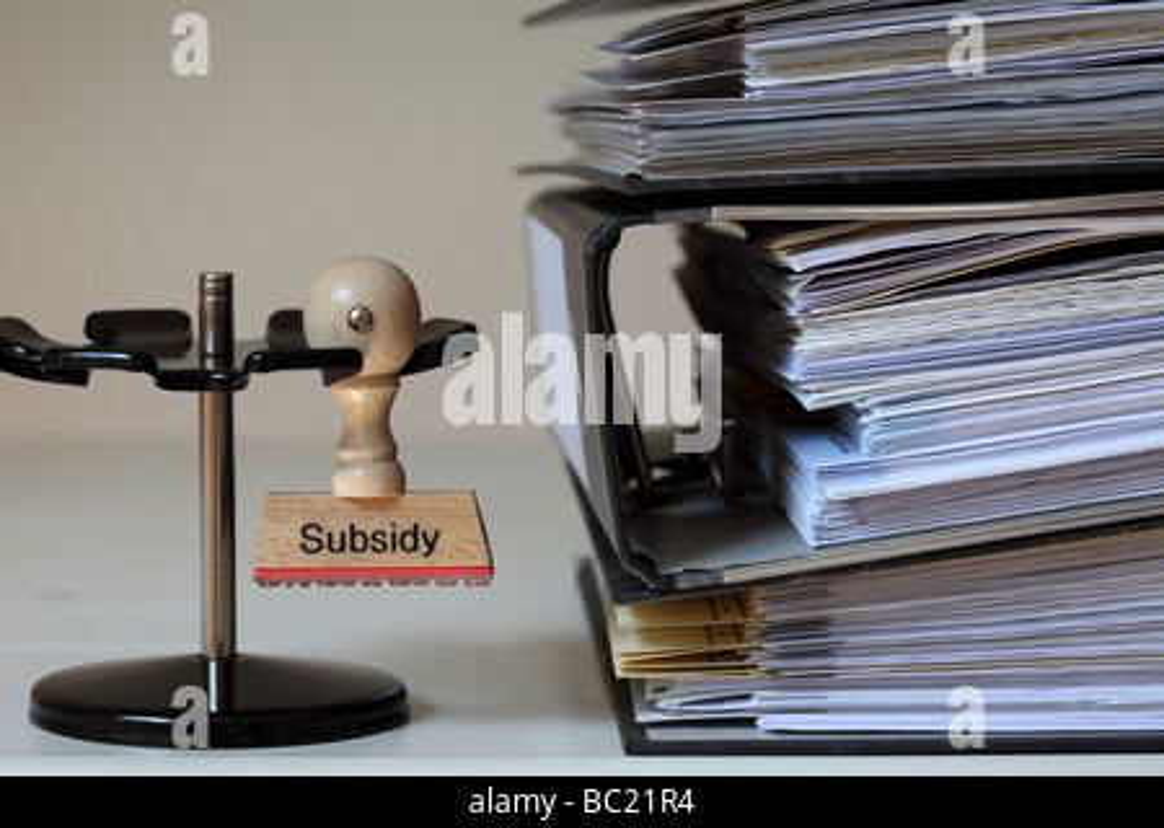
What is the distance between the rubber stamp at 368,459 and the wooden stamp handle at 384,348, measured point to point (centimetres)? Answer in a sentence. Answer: A straight line from the rubber stamp at 368,459 to the wooden stamp handle at 384,348 would be 3 centimetres long.
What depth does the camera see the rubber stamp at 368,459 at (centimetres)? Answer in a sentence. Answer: The camera sees the rubber stamp at 368,459 at a depth of 73 centimetres.
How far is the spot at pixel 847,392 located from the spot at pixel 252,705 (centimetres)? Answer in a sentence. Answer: Measured in 3D, the distance from the spot at pixel 847,392 to the spot at pixel 252,705 is 17 centimetres.
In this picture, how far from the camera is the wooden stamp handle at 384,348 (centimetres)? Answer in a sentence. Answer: Seen from the camera, the wooden stamp handle at 384,348 lies at a depth of 73 centimetres.
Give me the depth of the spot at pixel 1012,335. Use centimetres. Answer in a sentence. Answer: From the lens, the spot at pixel 1012,335 is about 72 centimetres away.
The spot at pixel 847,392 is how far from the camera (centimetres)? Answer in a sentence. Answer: The spot at pixel 847,392 is at a depth of 72 centimetres.
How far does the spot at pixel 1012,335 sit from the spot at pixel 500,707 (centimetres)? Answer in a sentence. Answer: Measured point to point, the spot at pixel 500,707 and the spot at pixel 1012,335 are 17 centimetres apart.
